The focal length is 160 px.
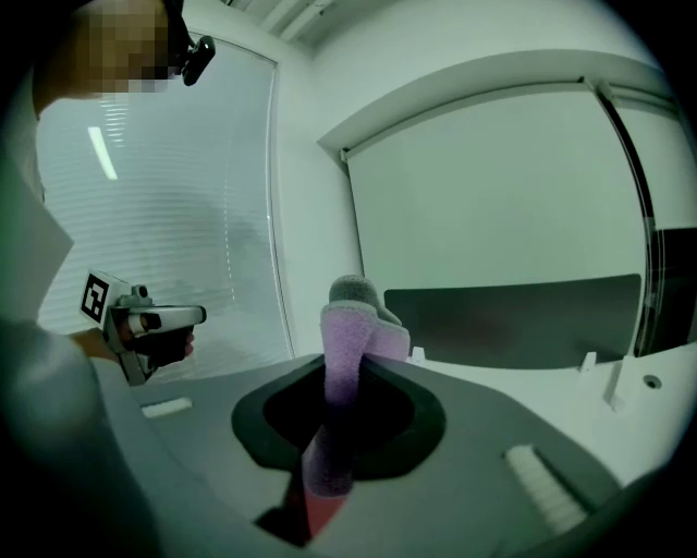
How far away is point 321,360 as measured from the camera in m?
0.10

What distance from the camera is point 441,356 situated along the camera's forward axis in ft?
1.49

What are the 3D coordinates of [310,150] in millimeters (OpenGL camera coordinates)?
(-174, 607, -682)

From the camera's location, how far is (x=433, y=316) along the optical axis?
0.46 meters

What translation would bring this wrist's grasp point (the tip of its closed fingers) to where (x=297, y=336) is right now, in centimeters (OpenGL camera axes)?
(-17.7, -17.6, -48.1)

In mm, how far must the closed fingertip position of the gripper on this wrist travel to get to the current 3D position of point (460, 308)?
446

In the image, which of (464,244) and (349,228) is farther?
(349,228)

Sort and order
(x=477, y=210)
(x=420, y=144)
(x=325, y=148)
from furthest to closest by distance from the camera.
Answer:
(x=325, y=148) → (x=420, y=144) → (x=477, y=210)

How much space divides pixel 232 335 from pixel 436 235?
806 mm

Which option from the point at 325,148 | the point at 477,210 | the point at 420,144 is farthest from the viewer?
the point at 325,148

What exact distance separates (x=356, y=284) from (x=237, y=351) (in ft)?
1.79

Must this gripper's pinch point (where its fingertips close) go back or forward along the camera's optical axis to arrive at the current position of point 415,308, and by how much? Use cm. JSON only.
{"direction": "forward", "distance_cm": 38.7}

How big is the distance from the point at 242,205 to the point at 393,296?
60.5cm

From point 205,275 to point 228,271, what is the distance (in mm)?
71

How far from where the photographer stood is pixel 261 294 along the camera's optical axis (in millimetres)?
528

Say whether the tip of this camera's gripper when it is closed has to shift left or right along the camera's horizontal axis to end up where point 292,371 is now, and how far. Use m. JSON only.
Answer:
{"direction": "left", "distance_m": 0.021}

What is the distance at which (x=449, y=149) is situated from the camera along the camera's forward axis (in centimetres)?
50.2

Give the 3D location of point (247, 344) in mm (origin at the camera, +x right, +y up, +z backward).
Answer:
(-326, -229, -474)

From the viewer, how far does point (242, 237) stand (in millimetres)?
488

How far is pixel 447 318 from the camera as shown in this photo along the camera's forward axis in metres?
0.43

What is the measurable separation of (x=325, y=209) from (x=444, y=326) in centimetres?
67.1

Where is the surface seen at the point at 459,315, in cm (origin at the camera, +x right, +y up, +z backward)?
(32.0, -11.4, -41.0)

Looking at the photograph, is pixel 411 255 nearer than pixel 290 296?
No

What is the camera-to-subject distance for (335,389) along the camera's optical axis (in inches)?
3.54

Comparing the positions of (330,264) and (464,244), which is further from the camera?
(330,264)

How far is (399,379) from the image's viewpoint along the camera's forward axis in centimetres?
6.9

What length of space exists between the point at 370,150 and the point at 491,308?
0.85 m
